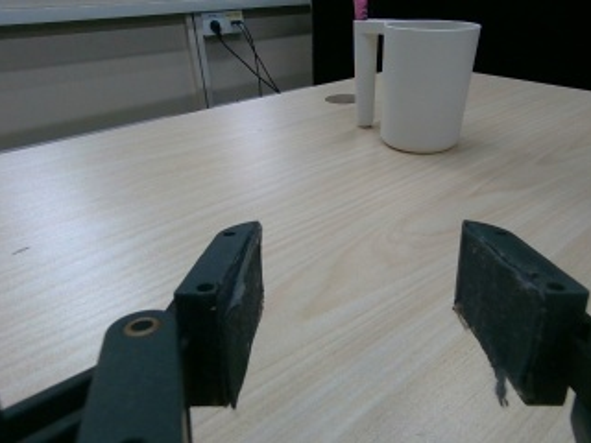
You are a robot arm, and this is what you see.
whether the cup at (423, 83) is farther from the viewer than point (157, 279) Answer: yes
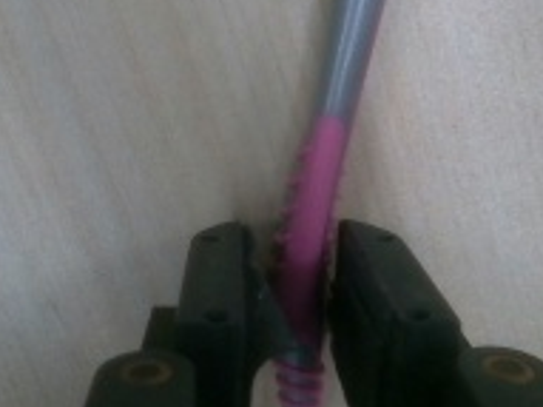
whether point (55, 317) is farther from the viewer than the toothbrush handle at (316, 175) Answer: yes
